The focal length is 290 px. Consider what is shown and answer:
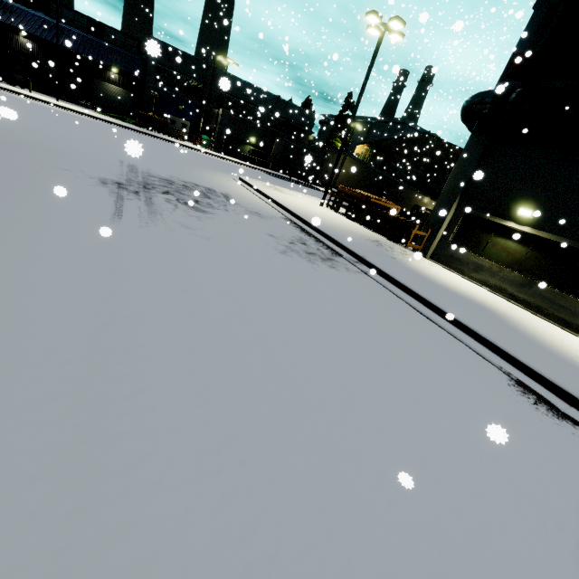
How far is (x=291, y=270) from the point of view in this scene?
6.84m

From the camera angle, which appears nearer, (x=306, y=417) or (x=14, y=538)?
(x=14, y=538)

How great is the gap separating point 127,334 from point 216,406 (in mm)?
1359

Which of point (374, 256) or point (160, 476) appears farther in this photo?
point (374, 256)

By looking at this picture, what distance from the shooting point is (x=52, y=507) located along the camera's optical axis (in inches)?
67.2

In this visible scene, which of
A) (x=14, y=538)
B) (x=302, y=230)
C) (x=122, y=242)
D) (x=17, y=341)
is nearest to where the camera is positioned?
(x=14, y=538)

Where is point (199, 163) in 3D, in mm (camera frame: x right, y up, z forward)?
(-6777, 9502, 21797)

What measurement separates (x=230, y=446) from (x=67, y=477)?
1.09 meters

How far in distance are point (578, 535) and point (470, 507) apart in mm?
1111

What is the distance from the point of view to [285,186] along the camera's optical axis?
89.5ft

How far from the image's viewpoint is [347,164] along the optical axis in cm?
2398

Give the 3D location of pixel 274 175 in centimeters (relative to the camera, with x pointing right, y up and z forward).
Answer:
(-189, 1440, 3672)

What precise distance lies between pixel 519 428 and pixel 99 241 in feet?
23.3

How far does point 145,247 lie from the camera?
537 centimetres

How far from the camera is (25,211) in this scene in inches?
203

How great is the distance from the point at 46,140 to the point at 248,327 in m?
13.2

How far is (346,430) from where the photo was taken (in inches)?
117

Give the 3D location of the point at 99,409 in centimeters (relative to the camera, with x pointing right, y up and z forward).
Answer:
(-153, -97, 234)

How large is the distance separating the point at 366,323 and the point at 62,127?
66.0ft

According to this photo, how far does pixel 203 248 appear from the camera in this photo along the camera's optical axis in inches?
247

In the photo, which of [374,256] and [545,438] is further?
[374,256]

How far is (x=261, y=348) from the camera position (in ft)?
12.2

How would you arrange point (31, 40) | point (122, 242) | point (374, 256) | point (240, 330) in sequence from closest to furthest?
1. point (240, 330)
2. point (122, 242)
3. point (374, 256)
4. point (31, 40)
